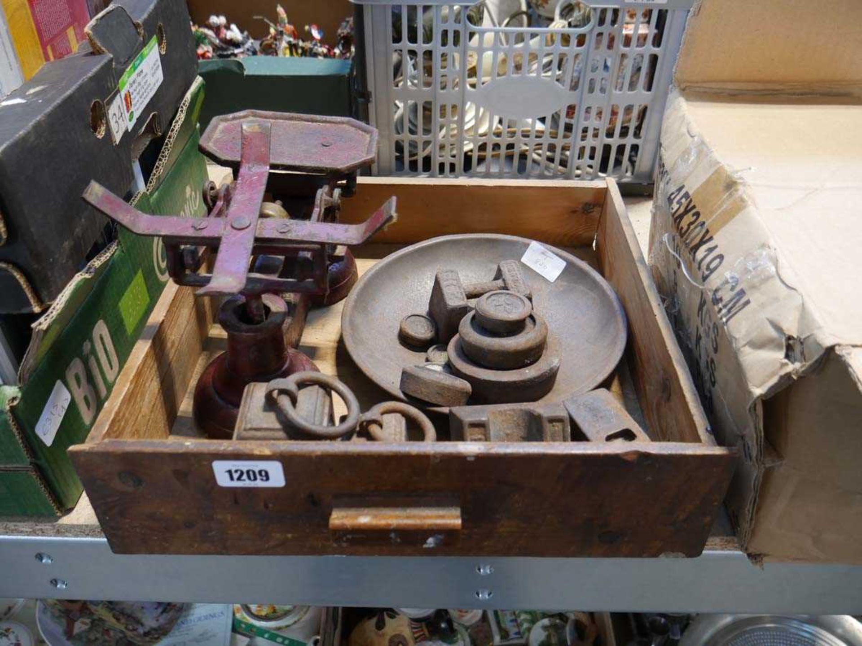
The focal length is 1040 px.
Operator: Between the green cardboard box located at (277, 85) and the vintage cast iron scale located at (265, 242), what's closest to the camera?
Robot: the vintage cast iron scale
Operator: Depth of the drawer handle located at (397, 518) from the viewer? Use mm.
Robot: 646 mm
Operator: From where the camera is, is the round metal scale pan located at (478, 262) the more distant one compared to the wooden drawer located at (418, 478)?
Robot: yes
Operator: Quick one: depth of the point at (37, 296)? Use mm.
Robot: 659 mm
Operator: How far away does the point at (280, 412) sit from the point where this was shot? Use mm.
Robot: 678 mm
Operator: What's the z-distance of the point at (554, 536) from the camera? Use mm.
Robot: 679 mm
